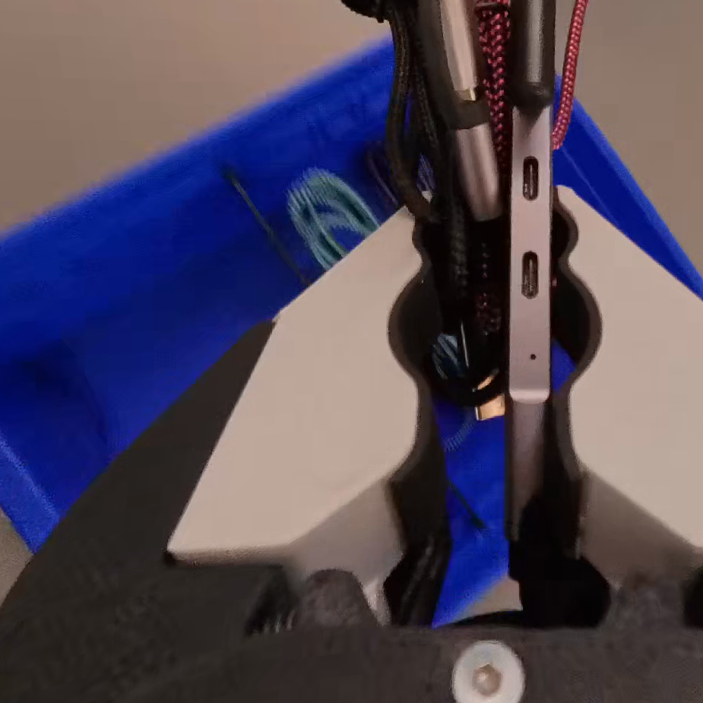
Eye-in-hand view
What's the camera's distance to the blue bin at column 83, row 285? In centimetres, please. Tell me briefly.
Estimated at 31.0cm.

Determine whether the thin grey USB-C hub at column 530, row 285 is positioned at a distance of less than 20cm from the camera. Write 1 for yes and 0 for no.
1

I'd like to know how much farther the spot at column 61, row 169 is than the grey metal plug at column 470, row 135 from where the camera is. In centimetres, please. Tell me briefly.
25.7cm, approximately.

